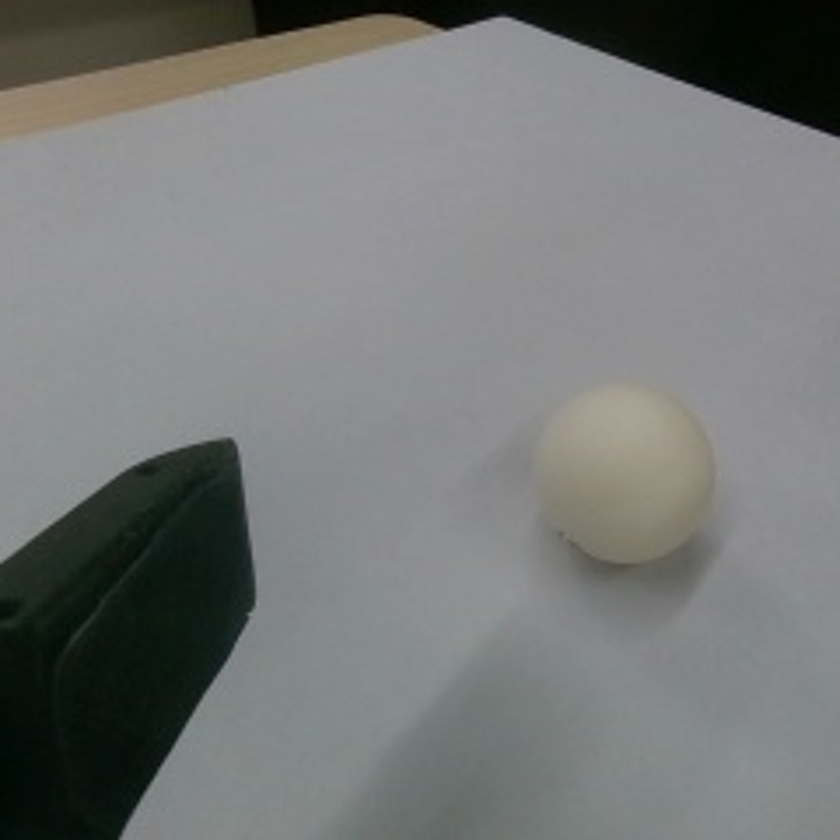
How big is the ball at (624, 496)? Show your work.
Actual span ~ 3.9 cm
Edges: (624, 383), (624, 565)
Apparent span = 565 - 383 = 182 px
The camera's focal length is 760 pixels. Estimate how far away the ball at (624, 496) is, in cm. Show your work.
Depth = focal length * actual span / apparent span = 760 * 3.9 / 182 = 16.3 cm
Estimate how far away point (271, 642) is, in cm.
15.5
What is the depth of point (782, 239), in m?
0.30
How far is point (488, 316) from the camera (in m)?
0.24
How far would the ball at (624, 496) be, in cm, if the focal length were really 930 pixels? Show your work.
Depth = focal length * actual span / apparent span = 930 * 3.9 / 182 = 19.9 cm
